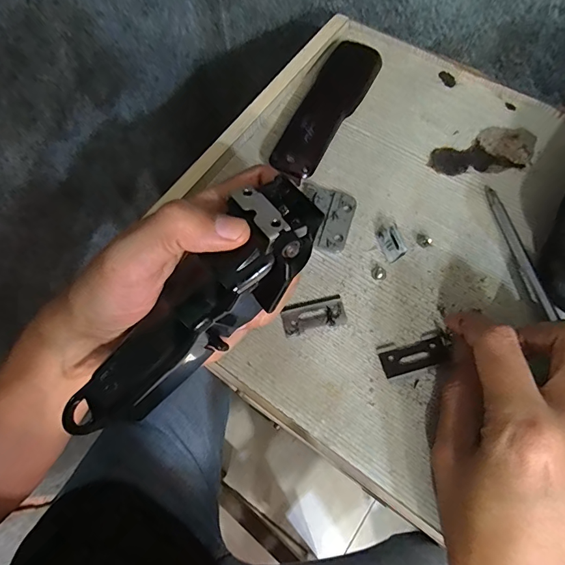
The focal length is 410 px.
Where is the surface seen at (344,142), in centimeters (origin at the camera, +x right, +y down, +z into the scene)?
(4.7, -10.6, 31.4)

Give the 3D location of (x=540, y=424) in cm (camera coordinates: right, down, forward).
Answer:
(10.6, 5.8, 16.9)

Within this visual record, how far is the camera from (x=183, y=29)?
0.532 metres

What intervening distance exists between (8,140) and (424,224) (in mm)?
396

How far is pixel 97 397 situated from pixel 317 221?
15.0 centimetres

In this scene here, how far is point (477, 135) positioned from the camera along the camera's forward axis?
310 mm

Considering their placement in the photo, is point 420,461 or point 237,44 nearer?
point 420,461

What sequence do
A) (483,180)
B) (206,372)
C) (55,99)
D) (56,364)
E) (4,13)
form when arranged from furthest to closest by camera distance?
(206,372) → (55,99) → (4,13) → (483,180) → (56,364)

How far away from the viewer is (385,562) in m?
0.548

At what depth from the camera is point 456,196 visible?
29.2 centimetres

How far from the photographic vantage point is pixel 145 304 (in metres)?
0.204

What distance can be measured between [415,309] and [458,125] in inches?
6.03

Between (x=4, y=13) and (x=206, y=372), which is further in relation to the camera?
(x=206, y=372)

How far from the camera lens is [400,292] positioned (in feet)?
0.881

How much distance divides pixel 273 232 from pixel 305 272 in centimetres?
9.5

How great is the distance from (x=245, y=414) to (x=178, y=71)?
823 millimetres

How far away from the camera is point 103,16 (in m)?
0.432

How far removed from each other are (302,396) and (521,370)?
0.387ft

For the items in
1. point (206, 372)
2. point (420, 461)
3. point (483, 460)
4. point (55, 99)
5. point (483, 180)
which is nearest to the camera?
point (483, 460)

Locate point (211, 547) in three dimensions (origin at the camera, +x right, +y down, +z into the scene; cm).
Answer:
(-8.5, 31.9, 49.8)

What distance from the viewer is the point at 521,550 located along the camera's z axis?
16.6cm

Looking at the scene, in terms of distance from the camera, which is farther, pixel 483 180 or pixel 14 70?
pixel 14 70

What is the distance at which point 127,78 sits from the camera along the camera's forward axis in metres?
0.497
